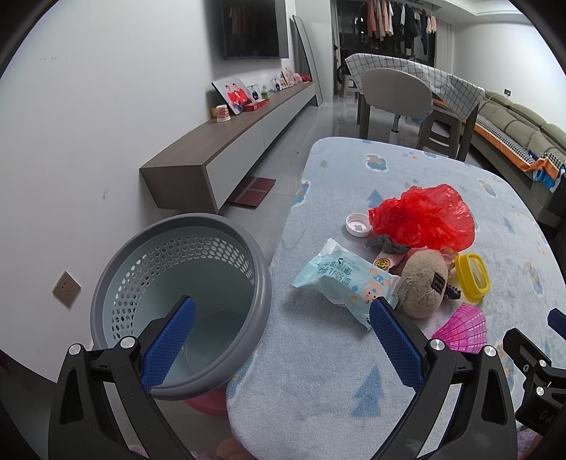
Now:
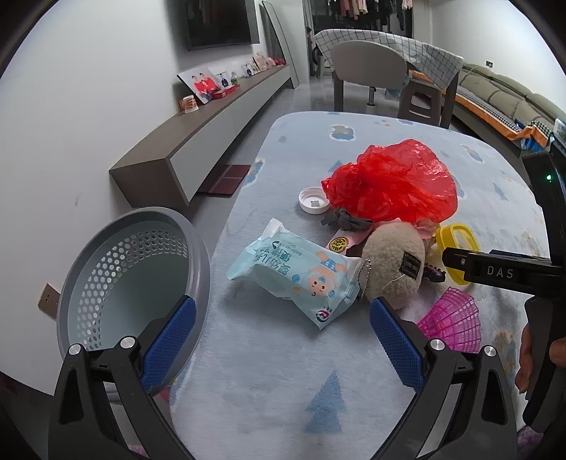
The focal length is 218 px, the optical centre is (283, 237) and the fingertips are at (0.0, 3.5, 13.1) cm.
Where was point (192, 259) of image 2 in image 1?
[257, 266]
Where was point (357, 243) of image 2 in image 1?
[396, 264]
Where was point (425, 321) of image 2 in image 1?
[444, 328]
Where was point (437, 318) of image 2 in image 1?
[453, 325]
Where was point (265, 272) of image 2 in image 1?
[329, 283]
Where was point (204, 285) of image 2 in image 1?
[268, 291]
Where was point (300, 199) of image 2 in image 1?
[347, 222]
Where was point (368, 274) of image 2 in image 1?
[407, 288]
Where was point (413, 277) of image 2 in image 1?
[439, 293]
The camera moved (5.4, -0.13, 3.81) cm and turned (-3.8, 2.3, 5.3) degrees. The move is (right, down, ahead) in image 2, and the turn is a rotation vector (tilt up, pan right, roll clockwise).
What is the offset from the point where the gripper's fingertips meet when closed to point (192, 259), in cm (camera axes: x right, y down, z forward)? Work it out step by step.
Match in image 1: (257, 266)
Lens distortion: too large to triangulate
Depth by eye ≈ 20.1 cm
Right of the camera ≈ -9.0 cm
Down from the camera ≈ 2.2 cm
From the fingertips = (right, down, depth) - fingertips = (-9.0, 2.2, 20.1) - (0.0, 3.5, 13.1) = (-9.0, -1.3, 7.0) cm
Would the fingertips close on that exact spot? no
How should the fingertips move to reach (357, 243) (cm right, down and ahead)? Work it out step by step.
Match in image 1: (396, 264)
Lens distortion: too large to triangulate
Depth by eye ≈ 19.7 cm
Right of the camera ≈ 6.9 cm
Down from the camera ≈ 0.6 cm
From the fingertips = (right, down, depth) - fingertips = (6.9, 0.6, 19.7) - (0.0, 3.5, 13.1) = (6.9, -2.9, 6.6) cm
Would the fingertips close on that exact spot? no
